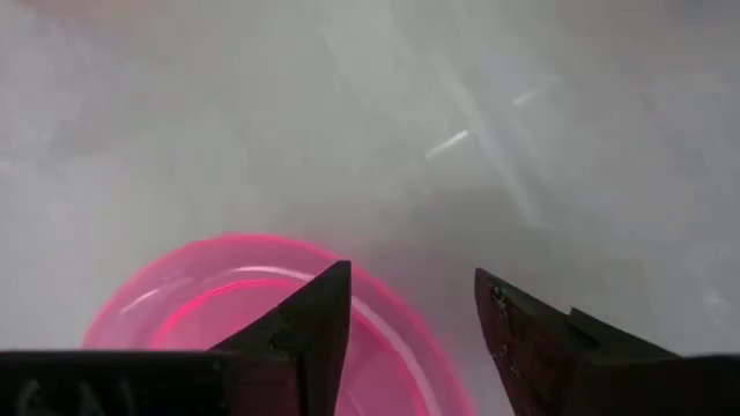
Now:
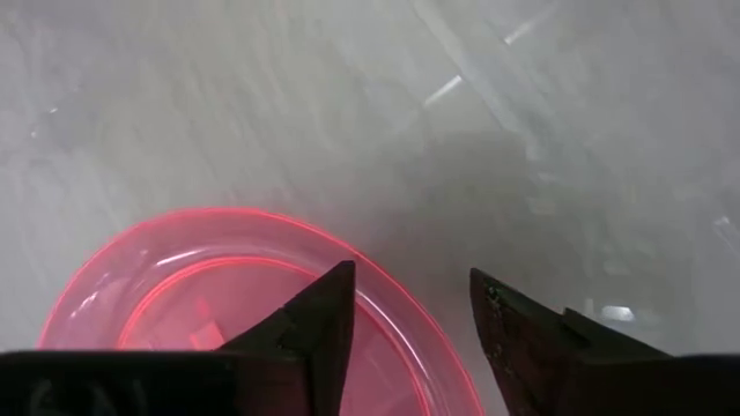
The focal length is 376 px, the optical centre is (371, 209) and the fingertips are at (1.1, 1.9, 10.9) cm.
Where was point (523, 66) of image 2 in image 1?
[524, 127]
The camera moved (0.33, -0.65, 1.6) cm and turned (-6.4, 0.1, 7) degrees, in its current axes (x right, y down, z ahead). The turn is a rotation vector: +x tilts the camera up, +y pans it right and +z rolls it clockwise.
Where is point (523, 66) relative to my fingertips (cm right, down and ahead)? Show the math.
In image 1: (524, 127)
Lens distortion: small
Corrected for the turn = (524, 127) rotated by (6.4, -0.1, -7) degrees = (514, 63)
Shift in x = 514 - 523 = -9 px, too small to triangulate
Depth: about 10.0 cm
Right of the camera = (x - centre x) * depth / focal length = (523 - 371) * 10.0 / 376 = 4.0 cm
Down from the camera = (y - centre y) * depth / focal length = (66 - 209) * 10.0 / 376 = -3.8 cm
From the fingertips = (right, down, depth) - fingertips = (4.0, -3.8, 10.0) - (1.1, 1.9, 10.9) = (2.9, -5.7, -0.9) cm
Between the fingers? no
